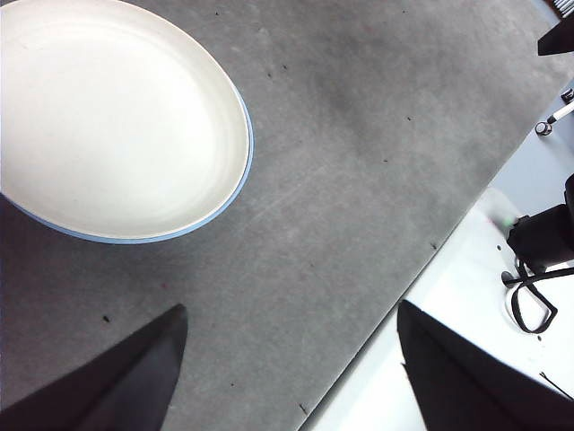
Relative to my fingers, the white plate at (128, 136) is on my left.
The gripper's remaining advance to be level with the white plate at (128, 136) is 8.3 inches.
